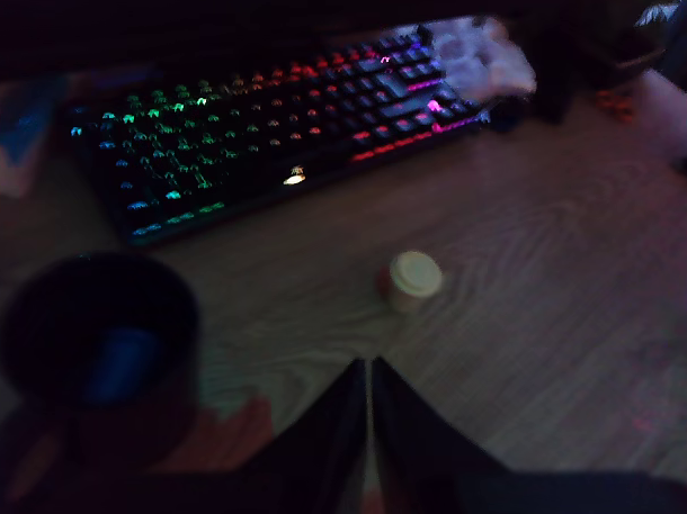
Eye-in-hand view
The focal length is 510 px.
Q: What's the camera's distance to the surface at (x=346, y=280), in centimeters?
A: 38.5 cm or so.
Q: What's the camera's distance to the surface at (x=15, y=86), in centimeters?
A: 36.5 cm or so.
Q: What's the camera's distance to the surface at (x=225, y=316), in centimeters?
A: 34.7 cm or so.
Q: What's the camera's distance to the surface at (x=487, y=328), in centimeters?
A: 38.5 cm or so.
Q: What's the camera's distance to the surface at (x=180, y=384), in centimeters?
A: 23.0 cm or so.
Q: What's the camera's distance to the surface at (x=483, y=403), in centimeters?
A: 34.7 cm or so.
